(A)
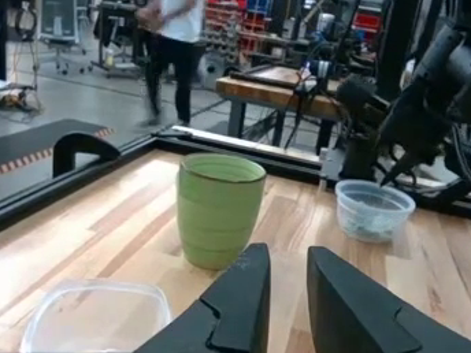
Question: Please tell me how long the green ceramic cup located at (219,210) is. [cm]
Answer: My estimate is 13.0 cm.

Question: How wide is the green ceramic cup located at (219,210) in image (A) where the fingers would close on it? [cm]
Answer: Something like 8.6 cm.

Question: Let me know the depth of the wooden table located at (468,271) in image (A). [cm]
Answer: It's 57.4 cm away.

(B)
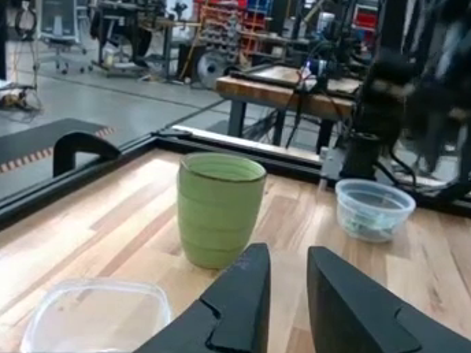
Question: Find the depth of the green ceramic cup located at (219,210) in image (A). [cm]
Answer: It's roughly 45.3 cm from the lens.

